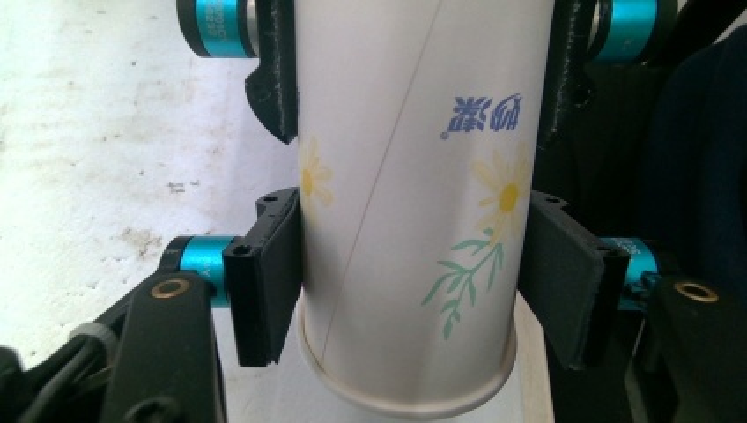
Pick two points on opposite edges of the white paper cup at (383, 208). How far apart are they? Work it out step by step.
True span ≈ 4.3 cm
Edge pixels: (302, 208), (525, 208)
Apparent span = 525 - 302 = 223 px
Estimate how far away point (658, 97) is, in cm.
30.9
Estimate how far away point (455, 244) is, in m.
0.067
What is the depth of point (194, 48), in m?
0.086
